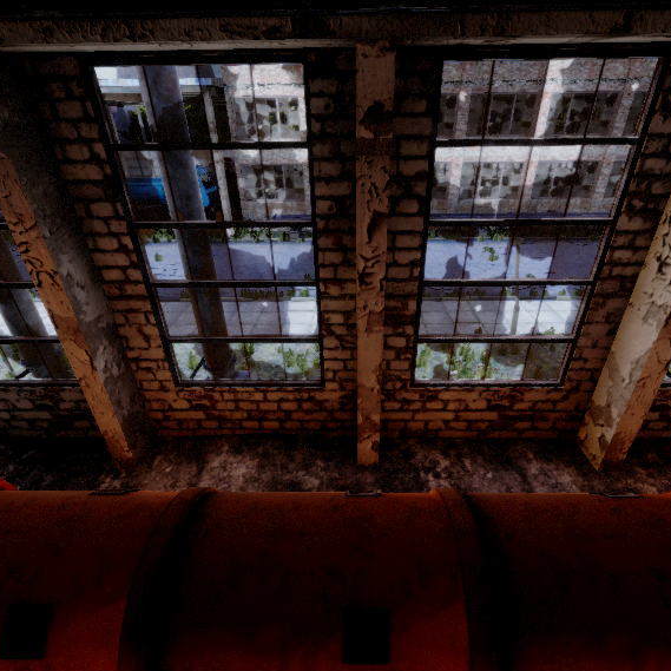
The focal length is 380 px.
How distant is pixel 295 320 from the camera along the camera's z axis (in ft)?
45.2

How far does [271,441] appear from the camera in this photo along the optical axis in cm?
763

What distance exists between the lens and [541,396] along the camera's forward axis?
7.09m

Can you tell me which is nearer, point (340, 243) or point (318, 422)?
point (340, 243)

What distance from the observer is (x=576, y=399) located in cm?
708

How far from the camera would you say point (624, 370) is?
6.17 m

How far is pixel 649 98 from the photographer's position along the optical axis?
189 inches

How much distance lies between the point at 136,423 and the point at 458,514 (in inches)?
242

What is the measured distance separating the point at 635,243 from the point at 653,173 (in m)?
0.98

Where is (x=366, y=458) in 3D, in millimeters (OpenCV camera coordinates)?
(574, 2285, 6969)

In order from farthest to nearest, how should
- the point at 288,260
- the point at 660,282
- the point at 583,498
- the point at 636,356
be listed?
the point at 288,260 > the point at 636,356 > the point at 660,282 > the point at 583,498

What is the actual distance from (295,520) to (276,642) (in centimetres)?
99

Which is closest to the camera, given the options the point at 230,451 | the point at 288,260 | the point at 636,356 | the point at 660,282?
the point at 660,282

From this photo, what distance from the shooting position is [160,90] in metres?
5.89

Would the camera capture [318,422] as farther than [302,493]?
Yes

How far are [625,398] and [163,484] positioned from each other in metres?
8.18

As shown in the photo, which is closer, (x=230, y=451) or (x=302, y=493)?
(x=302, y=493)

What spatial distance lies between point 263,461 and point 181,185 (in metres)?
5.14

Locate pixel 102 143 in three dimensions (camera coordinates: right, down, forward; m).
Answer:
(-3.21, -2.64, 5.36)

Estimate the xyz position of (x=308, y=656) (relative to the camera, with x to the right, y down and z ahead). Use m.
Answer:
(-0.23, 2.77, 3.23)

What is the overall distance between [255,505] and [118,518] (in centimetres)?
141

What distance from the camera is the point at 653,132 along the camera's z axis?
16.1ft

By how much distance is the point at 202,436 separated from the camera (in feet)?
26.0
